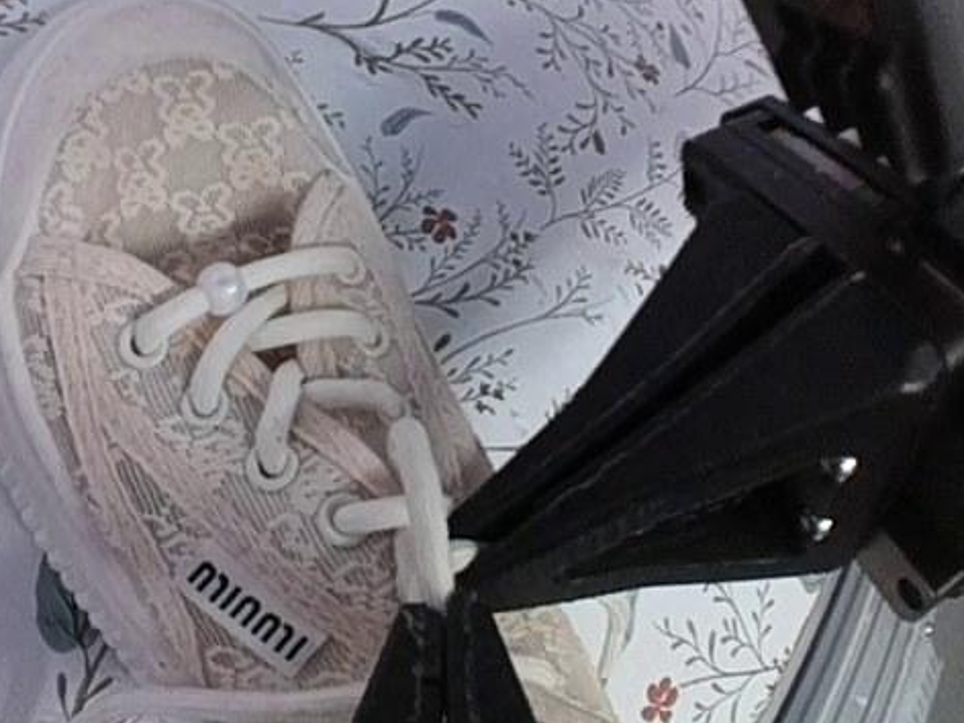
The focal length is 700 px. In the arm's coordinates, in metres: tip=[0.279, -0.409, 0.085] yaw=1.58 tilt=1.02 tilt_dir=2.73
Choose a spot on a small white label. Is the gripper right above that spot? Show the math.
Small white label: at (217, 587)
Going straight down, the gripper lands at: (265, 605)
Gap right in the picture ≈ -0.028 m
Gap up in the picture ≈ 0.005 m
Picture right, in the arm's axes = (cos(yaw), sin(yaw)) = (cos(1.58), sin(1.58)) = (-0.009, 1.000)
Picture up, in the arm's axes = (-sin(yaw), cos(yaw)) = (-1.000, -0.009)
Move = gap right × picture right + gap up × picture up = -0.028 × (-0.009, 1.000) + 0.005 × (-1.000, -0.009) = (-0.005, -0.028) m
New position = tip + move = (0.279, -0.409) + (-0.005, -0.028) = (0.274, -0.437) m
Distance to move = √((-0.005)² + (-0.028)²) = 0.028 m
Lined up (within 0.02 m)? 0.028 ≥ 0.02, so no
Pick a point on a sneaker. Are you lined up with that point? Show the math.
Sneaker: at (213, 397)
Going straight down, the gripper lands at: (265, 605)
Gap right in the picture ≈ -0.030 m
Gap up in the picture ≈ 0.037 m
Picture right, in the arm's axes = (cos(yaw), sin(yaw)) = (cos(1.58), sin(1.58)) = (-0.009, 1.000)
Picture up, in the arm's axes = (-sin(yaw), cos(yaw)) = (-1.000, -0.009)
Move = gap right × picture right + gap up × picture up = -0.030 × (-0.009, 1.000) + 0.037 × (-1.000, -0.009) = (-0.037, -0.030) m
New position = tip + move = (0.279, -0.409) + (-0.037, -0.030) = (0.242, -0.439) m
Distance to move = √((-0.037)² + (-0.030)²) = 0.048 m
Lined up (within 0.02 m)? 0.048 ≥ 0.02, so no
